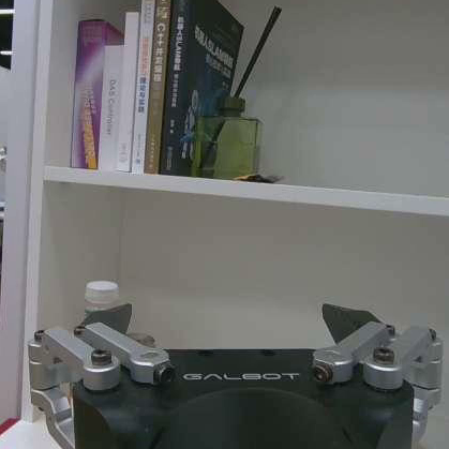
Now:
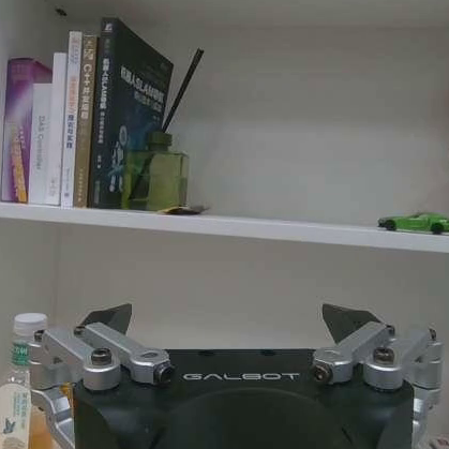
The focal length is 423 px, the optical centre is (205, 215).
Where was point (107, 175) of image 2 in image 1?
[179, 141]
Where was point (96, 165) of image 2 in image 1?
[169, 130]
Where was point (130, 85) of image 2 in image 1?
[202, 47]
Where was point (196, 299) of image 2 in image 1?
[262, 275]
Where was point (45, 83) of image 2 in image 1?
[117, 44]
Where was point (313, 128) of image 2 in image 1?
[396, 93]
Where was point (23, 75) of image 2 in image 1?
[94, 37]
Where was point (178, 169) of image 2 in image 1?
[252, 136]
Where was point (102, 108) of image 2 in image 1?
[176, 70]
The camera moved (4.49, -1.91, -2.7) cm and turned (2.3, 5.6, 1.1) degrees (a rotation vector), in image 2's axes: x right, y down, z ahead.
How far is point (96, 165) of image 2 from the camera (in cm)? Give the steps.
In image 1: (169, 130)
Lens distortion: small
Without the rotation = (169, 130) rotated by (-2.3, -5.6, -1.1) degrees = (126, 148)
Disparity in x = 126 - 96 = 30 px
Pixels from centre = 126 - 205 = -79 px
Depth = (focal length * move right - pixels from centre * move ahead) / disparity = (423 * 4.49 - (-79) * (-2.7)) / 30 = (1899.27 - 213.3) / 30 = 1685.97 / 30 = 56.2 cm
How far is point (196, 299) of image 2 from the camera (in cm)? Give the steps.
In image 1: (262, 275)
Lens distortion: small
Without the rotation = (262, 275) rotated by (-2.3, -5.6, -1.1) degrees = (222, 291)
Disparity in x = 222 - 196 = 26 px
Pixels from centre = 222 - 205 = 17 px
Depth = (focal length * move right - pixels from centre * move ahead) / disparity = (423 * 4.49 - 17 * (-2.7)) / 26 = (1899.27 - (-45.9)) / 26 = 1945.17 / 26 = 74.8 cm
